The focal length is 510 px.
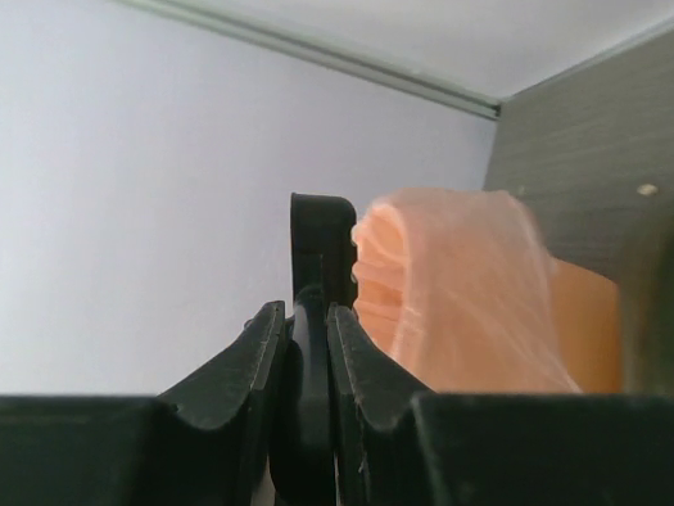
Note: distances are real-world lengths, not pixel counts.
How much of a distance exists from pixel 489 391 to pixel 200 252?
0.542m

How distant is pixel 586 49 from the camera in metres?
0.636

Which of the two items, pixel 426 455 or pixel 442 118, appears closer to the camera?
pixel 426 455

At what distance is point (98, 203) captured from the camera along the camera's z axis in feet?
2.462

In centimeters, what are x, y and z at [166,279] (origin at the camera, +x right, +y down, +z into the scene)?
(-26.8, 4.1, 78.0)

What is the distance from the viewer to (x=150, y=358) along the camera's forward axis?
0.781 meters

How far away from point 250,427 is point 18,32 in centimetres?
86.1

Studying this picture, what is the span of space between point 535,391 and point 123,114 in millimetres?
680

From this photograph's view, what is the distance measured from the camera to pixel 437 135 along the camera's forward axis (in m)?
0.870

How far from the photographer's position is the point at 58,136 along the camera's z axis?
2.402 ft

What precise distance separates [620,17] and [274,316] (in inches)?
23.77

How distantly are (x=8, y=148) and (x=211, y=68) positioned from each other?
0.324 metres

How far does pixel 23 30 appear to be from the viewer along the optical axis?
0.714 metres

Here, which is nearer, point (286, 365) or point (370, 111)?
point (286, 365)

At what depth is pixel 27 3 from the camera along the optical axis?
71.3 cm

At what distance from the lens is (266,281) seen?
81.7 centimetres

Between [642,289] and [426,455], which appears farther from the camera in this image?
[642,289]

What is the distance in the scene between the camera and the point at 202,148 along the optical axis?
781 mm

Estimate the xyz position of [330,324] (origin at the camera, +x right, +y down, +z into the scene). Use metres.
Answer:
(-0.002, 0.018, 0.125)

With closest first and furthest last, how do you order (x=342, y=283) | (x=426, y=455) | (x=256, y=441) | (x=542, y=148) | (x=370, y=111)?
1. (x=426, y=455)
2. (x=256, y=441)
3. (x=342, y=283)
4. (x=542, y=148)
5. (x=370, y=111)

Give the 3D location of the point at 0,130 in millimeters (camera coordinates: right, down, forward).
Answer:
(-495, -180, 714)

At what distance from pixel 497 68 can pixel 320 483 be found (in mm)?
763

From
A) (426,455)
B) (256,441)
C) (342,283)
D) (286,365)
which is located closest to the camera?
(426,455)
